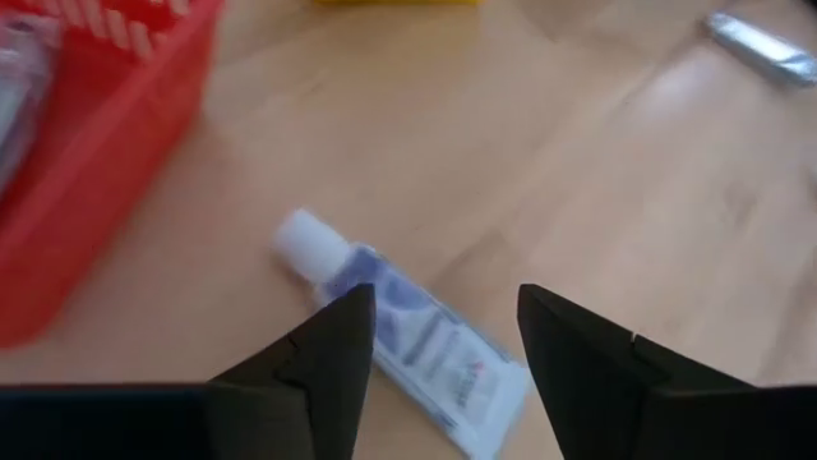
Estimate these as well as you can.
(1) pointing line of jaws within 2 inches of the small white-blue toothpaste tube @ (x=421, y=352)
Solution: Yes
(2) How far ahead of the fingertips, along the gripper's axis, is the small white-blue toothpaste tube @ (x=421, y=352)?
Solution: Estimated 0.7 centimetres.
